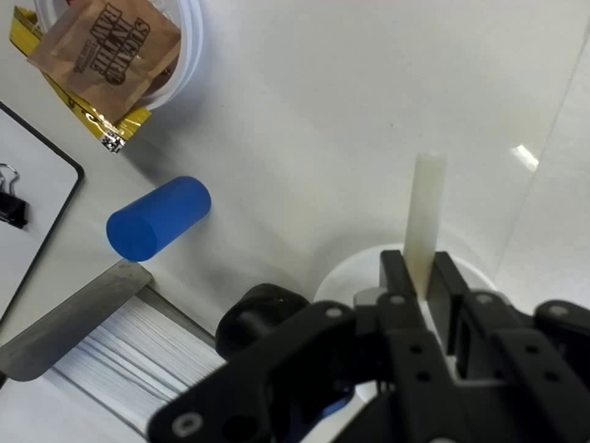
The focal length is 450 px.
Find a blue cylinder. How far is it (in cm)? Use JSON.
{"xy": [151, 222], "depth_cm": 23.5}
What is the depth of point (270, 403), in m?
0.093
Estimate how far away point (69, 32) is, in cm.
22.7
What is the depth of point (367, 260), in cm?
26.2
